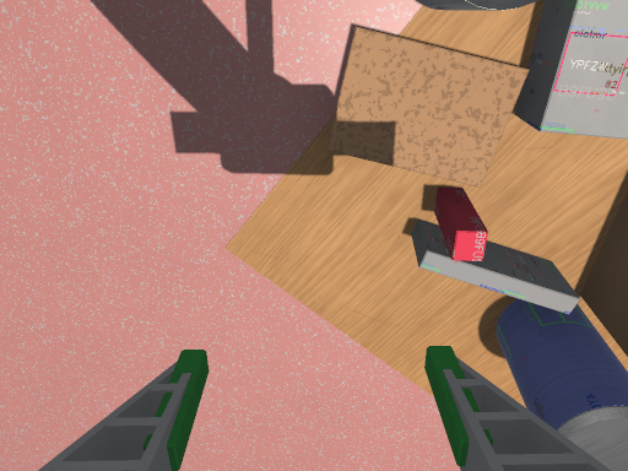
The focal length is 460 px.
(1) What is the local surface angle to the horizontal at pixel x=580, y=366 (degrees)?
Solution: 90 deg.
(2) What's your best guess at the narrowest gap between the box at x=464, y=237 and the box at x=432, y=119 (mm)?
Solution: 8 mm.
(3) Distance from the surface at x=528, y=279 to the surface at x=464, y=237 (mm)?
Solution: 72 mm.
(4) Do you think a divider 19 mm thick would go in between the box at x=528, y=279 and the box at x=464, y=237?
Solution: No.
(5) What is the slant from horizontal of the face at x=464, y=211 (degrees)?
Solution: 90 deg.
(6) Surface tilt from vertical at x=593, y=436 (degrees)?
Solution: 90 deg.
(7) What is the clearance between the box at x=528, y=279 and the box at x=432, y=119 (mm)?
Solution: 39 mm.
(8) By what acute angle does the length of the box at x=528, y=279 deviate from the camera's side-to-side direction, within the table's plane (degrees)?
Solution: 17 deg.
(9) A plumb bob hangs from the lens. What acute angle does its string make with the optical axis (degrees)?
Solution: 27 deg.
